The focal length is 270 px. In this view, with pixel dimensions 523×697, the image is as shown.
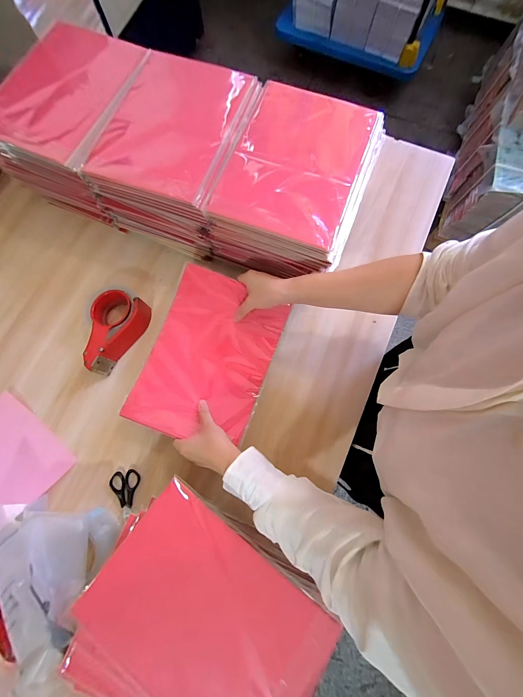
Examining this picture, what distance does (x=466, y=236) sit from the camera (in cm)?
130.3

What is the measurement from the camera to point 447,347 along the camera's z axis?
0.286m

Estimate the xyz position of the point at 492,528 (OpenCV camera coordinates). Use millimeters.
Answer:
(149, 117, 175)

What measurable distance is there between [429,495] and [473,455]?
2.11 inches

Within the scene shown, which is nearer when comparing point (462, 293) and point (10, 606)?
point (462, 293)

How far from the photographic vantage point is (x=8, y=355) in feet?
2.039

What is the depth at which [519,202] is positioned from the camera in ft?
3.679

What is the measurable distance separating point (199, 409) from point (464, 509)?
0.371 meters

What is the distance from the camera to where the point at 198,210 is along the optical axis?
1.502ft

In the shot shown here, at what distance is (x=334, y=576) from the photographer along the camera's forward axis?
0.290 m

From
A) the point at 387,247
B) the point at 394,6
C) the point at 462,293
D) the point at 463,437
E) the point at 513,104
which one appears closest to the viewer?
the point at 463,437

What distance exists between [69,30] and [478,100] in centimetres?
205.4

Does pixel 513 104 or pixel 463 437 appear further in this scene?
pixel 513 104

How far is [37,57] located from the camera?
565 millimetres

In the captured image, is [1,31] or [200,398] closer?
[200,398]

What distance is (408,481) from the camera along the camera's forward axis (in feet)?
0.864

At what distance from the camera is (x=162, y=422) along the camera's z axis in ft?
1.514

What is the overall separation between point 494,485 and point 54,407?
663mm

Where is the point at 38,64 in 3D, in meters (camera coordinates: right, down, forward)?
(-0.468, -0.595, 0.574)

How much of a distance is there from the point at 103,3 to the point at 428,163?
189.8 centimetres

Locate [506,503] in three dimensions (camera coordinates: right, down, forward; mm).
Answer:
(158, 100, 175)

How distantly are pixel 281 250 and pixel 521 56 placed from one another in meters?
1.817

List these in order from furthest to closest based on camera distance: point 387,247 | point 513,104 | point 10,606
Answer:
1. point 513,104
2. point 387,247
3. point 10,606
